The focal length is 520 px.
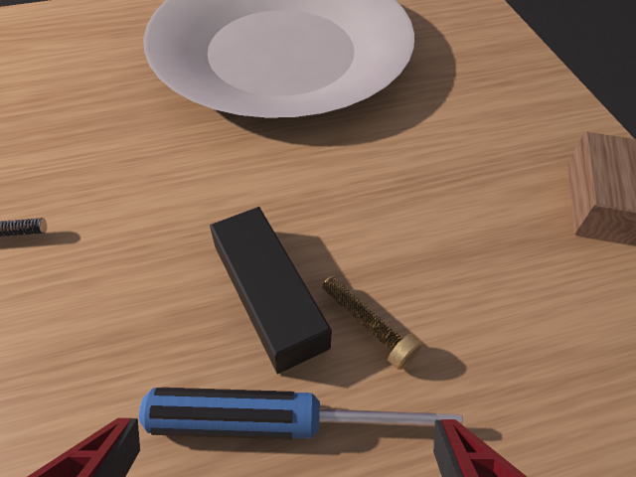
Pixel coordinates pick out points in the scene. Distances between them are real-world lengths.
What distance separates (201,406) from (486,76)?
10.84 inches

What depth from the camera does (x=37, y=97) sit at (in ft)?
1.071

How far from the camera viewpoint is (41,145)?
30.1 cm

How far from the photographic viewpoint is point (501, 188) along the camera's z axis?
285 mm

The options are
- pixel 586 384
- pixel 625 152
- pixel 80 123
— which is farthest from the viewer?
pixel 80 123

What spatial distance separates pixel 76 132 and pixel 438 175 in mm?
213

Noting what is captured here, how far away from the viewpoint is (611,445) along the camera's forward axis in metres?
0.204

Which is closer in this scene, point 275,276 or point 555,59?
point 275,276

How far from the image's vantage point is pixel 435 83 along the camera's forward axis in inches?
13.37

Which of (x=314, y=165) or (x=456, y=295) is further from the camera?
(x=314, y=165)

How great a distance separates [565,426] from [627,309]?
69mm

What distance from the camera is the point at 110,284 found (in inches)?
9.67

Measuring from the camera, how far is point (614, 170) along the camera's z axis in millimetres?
260

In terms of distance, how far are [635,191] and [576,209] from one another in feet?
0.089

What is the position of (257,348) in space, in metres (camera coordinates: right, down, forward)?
(-0.026, 0.048, 0.227)

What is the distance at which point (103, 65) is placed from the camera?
347 millimetres

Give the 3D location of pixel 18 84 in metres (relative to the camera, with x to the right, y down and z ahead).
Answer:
(-0.192, -0.098, 0.334)

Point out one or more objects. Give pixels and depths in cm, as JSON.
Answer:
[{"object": "block", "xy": [270, 289], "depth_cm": 22.2}, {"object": "bolt", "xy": [374, 324], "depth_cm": 22.3}, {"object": "screwdriver", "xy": [256, 413], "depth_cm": 19.2}, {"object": "plate", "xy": [278, 53], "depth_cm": 35.1}]
